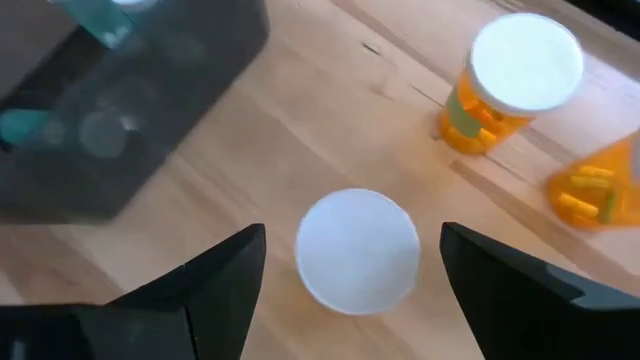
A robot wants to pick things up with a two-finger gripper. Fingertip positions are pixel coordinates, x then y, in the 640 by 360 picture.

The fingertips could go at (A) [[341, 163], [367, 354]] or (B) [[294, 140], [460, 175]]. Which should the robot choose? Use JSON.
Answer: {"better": "A", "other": "misses"}

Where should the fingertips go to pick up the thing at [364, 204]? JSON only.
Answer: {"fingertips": [[300, 203], [417, 306]]}

